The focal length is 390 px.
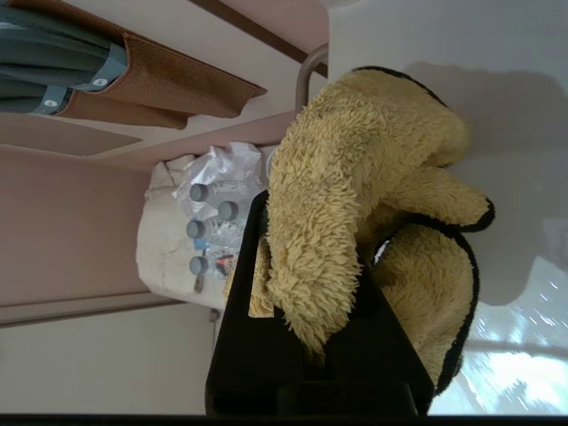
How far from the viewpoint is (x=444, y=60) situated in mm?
271

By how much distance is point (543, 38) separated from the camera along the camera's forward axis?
238 mm

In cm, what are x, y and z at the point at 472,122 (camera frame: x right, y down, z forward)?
(12.0, -5.8, 25.7)

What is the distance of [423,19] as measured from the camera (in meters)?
0.283

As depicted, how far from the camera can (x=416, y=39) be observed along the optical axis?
0.936 feet

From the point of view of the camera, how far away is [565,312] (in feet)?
0.720

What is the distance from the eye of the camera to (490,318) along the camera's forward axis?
0.241 metres

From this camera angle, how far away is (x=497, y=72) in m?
0.251

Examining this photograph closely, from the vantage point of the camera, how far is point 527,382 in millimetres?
227

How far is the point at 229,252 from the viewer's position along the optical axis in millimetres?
718

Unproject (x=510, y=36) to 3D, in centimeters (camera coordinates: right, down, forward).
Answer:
(13.8, -10.8, 24.8)
